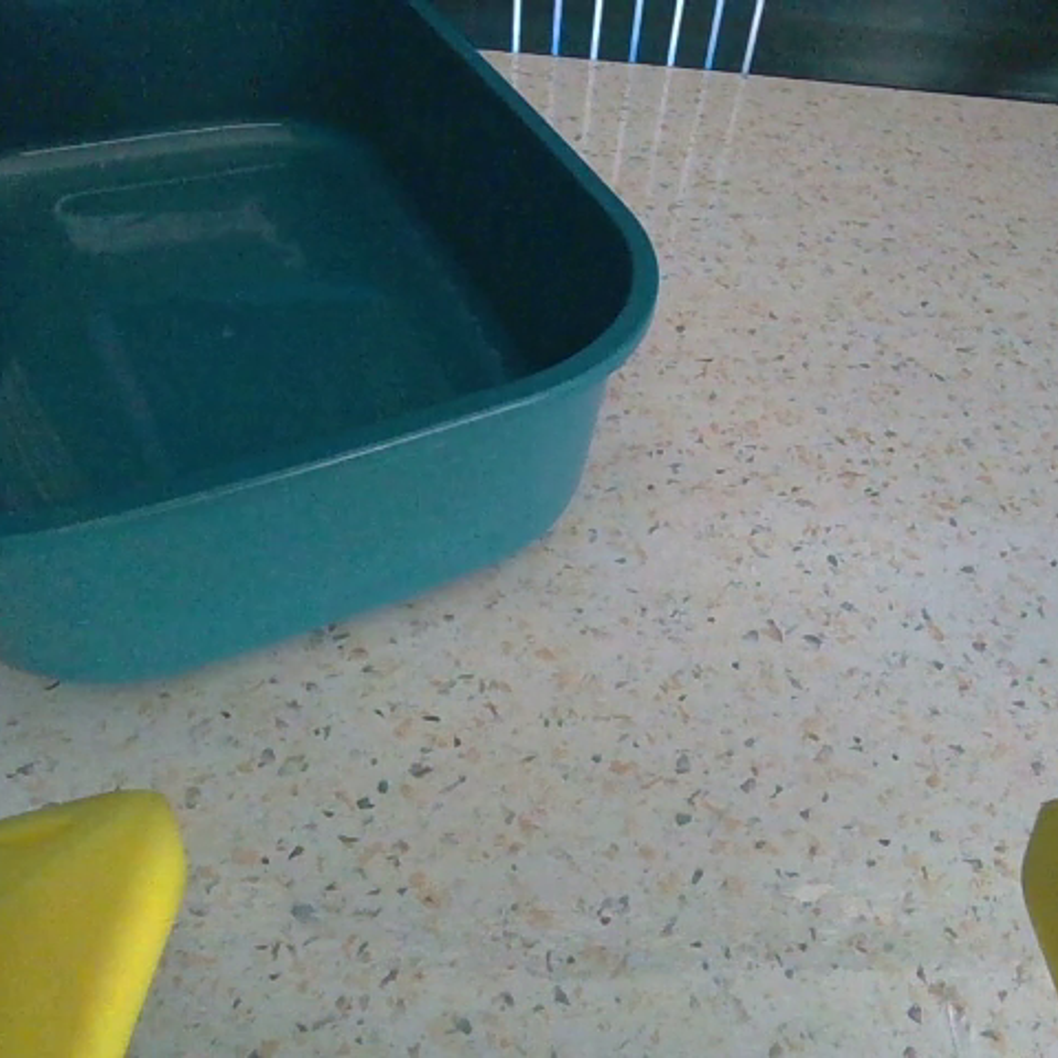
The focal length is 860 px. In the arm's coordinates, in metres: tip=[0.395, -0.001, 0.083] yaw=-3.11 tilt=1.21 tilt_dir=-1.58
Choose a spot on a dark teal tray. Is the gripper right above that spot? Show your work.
Dark teal tray: at (263, 307)
Spot straight below the gripper: (549, 1007)
Gap right in the picture ~ -0.094 m
Gap up in the picture ~ 0.181 m
Picture right, in the arm's axes = (cos(yaw), sin(yaw)) = (cos(-3.11), sin(-3.11)) = (-1.000, -0.032)
Picture up, in the arm's axes = (-sin(yaw), cos(yaw)) = (0.032, -1.000)
Move = gap right * picture right + gap up * picture up = -0.094 * (-1.000, -0.032) + 0.181 * (0.032, -1.000) = (0.100, -0.178) m
New position = tip + move = (0.395, -0.001) + (0.100, -0.178) = (0.495, -0.179) m
Distance to move = sqrt(0.100**2 + (-0.178)**2) = 0.204 m
Lined up (within 0.02 m)? 0.204 >= 0.02, so no
